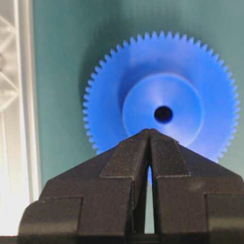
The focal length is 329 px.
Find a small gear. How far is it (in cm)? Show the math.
Position in the image: (160, 110)
Endpoints: (85, 89), (236, 99)
Span in the image = √((236 − 85)² + (99 − 89)²) = 151 px
Physical span ≈ 9.9 cm
Distance from the camera = focal length × physical span / span in the image = 329 × 9.9 / 151 = 21.6 cm
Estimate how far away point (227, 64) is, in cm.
22.6
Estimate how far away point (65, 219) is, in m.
0.079
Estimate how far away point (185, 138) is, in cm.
21.1
